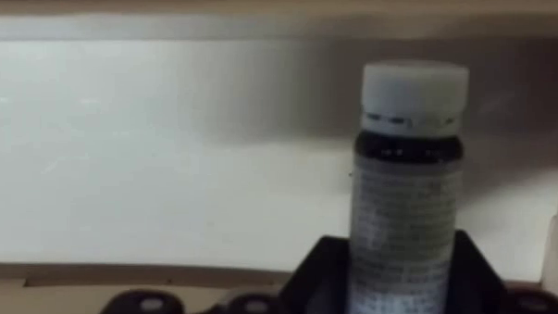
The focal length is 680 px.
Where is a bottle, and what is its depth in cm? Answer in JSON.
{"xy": [406, 204], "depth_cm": 14.2}
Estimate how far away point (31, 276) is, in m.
0.218
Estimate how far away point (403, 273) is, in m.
0.146
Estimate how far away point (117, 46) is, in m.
0.182
